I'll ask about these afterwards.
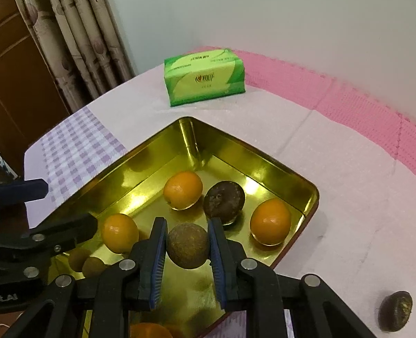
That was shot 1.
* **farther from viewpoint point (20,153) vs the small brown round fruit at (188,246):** point (20,153)
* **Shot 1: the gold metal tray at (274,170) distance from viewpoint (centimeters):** 18.3
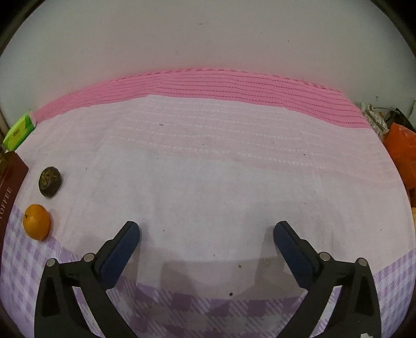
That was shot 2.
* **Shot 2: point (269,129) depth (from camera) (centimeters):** 17.9
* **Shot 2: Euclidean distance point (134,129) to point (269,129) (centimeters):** 16.8
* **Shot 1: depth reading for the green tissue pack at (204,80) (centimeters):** 32.2
